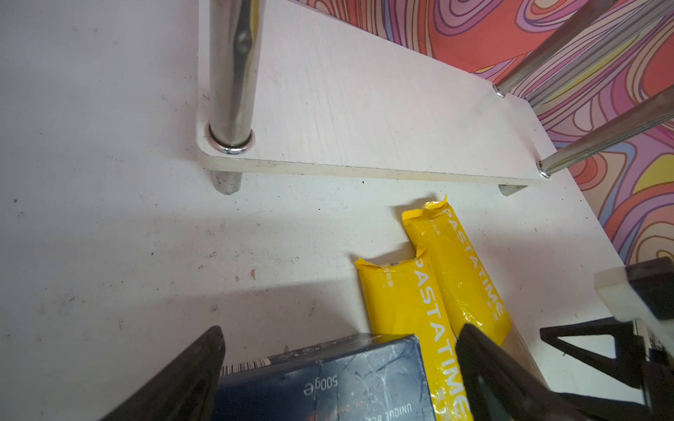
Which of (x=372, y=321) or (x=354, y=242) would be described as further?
(x=354, y=242)

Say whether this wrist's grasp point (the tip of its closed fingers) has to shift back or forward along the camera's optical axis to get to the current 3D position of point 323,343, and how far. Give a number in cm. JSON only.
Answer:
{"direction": "forward", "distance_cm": 10.4}

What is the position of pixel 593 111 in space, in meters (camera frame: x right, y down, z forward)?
(0.688, -0.240, 0.637)

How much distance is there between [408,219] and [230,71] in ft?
0.758

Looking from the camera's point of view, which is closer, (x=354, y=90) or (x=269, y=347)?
(x=269, y=347)

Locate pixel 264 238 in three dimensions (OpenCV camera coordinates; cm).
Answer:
(-6.8, 2.7, 21.2)

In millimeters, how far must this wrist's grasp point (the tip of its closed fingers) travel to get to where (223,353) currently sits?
47

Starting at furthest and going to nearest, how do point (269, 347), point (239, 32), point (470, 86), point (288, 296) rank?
point (470, 86) → point (288, 296) → point (269, 347) → point (239, 32)

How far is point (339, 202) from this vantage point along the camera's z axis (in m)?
0.263

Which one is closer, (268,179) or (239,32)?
(239,32)

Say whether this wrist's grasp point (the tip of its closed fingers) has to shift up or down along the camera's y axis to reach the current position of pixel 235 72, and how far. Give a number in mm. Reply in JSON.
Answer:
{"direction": "up", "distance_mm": 113}

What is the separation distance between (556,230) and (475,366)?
53.4 cm

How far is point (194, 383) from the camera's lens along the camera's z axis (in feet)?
0.253

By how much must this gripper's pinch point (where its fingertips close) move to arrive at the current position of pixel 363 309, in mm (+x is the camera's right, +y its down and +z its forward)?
(23, 42, 132)

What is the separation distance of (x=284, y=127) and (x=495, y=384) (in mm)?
184

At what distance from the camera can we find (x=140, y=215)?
17.9cm

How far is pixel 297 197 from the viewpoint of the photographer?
0.243 m

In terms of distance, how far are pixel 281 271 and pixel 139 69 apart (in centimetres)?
22.4

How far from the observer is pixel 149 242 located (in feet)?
0.573

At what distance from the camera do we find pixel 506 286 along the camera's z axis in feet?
1.086

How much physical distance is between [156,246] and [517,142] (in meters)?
0.482

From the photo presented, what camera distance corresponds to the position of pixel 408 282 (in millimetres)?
229

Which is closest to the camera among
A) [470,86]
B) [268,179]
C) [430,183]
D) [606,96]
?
[268,179]

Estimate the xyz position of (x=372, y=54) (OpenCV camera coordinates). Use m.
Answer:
(0.041, -0.176, 0.292)

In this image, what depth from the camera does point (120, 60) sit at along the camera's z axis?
0.719ft

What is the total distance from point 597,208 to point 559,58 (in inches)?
15.43

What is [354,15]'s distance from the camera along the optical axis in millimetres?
457
